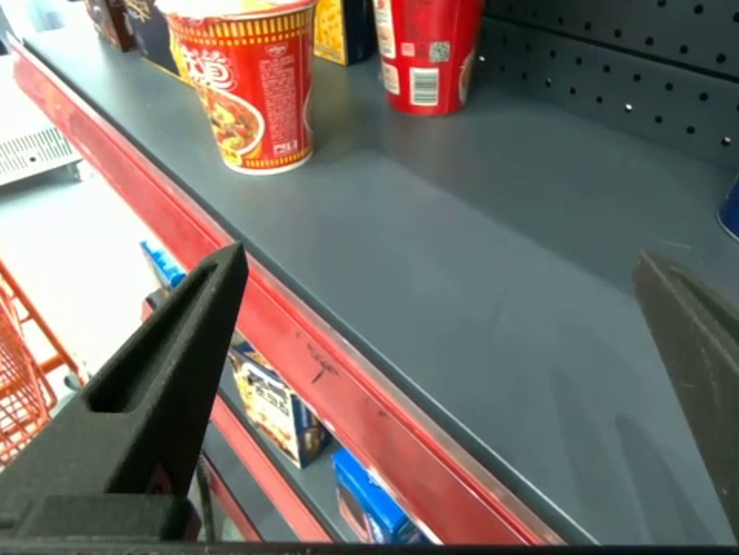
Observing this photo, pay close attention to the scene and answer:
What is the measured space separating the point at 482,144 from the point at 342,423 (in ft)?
0.789

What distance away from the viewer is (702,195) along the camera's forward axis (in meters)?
0.322

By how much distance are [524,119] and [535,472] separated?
1.021ft

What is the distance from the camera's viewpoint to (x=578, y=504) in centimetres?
18.6

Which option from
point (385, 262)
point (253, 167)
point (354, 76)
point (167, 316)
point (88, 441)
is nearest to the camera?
point (88, 441)

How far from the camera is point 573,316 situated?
253mm

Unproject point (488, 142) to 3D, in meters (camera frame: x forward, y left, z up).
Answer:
(0.389, -0.094, 0.106)

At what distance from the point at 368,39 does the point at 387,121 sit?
0.526ft

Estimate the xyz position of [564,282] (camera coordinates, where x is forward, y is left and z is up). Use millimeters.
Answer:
(271, -108, -3)

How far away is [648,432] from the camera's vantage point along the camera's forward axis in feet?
0.672

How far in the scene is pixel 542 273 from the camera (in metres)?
0.277

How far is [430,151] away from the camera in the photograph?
0.380 m

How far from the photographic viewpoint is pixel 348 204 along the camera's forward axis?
0.334 meters

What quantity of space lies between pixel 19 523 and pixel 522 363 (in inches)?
8.10

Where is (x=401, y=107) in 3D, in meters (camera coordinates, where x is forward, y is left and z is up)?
(0.431, -0.028, 0.146)

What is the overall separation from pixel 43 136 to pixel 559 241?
1893 mm

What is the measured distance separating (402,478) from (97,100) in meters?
0.432

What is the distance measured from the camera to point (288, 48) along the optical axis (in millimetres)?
324

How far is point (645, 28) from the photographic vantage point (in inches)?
13.75

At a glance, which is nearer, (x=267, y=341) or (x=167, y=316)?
(x=167, y=316)

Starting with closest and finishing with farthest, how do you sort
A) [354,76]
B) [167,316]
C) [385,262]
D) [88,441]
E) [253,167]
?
[88,441], [167,316], [385,262], [253,167], [354,76]

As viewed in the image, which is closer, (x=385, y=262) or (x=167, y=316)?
(x=167, y=316)

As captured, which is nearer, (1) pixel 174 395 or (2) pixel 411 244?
(1) pixel 174 395
